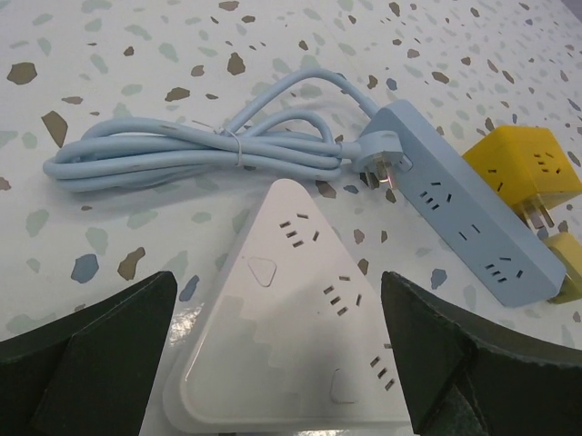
toward the small yellow cube located at (520,159), the camera-relative depth direction for the white triangular power strip: farther
Moving the white triangular power strip over to the small yellow cube located at (520,159) requires a horizontal shift in the frame to the right.
